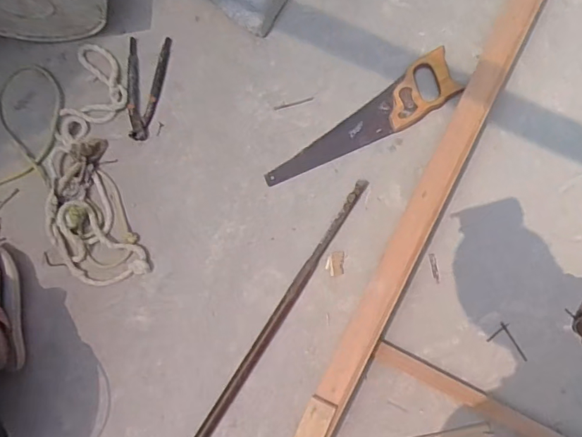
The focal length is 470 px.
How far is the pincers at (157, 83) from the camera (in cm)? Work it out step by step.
Edges: (168, 37), (134, 140)
Actual span ≈ 21.5 cm
Span in the image = √((168 − 134)² + (140 − 37)²) = 108 px
Distance = focal length × actual span ÷ span in the image = 470 × 21.5 ÷ 108 = 93.6 cm
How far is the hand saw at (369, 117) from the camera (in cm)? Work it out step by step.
Edges: (267, 186), (444, 52)
Actual span ≈ 41.7 cm
Span in the image = √((444 − 267)² + (186 − 52)²) = 222 px
Distance = focal length × actual span ÷ span in the image = 470 × 41.7 ÷ 222 = 88.3 cm
